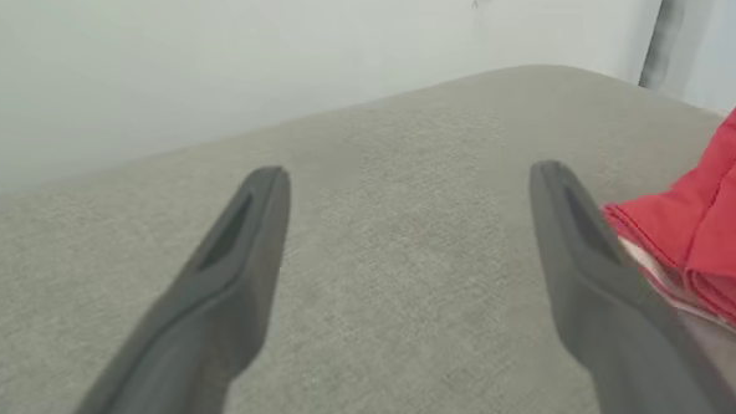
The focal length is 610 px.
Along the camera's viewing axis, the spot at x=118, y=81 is 53.8 centimetres out.
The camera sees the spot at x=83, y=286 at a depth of 28.0 centimetres.
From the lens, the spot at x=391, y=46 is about 71.0 centimetres away.
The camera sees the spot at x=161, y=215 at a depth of 33.4 centimetres.
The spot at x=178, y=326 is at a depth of 7.8 centimetres.
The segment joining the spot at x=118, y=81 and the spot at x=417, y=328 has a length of 39.6 centimetres.
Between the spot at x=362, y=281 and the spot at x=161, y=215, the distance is 11.9 centimetres.
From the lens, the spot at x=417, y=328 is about 26.1 centimetres away.
